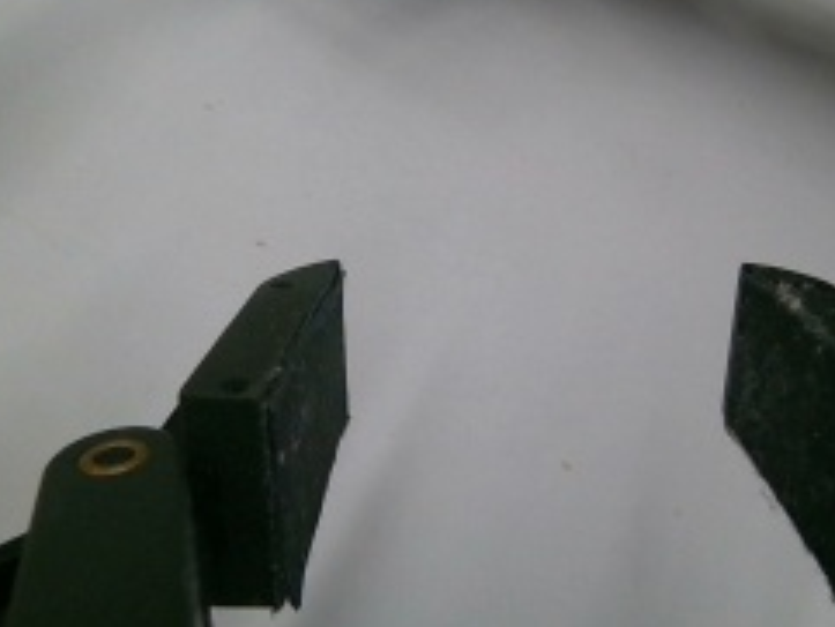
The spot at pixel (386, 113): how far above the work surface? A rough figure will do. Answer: 0.00 m.
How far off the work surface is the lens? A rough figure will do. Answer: 0.17 m.
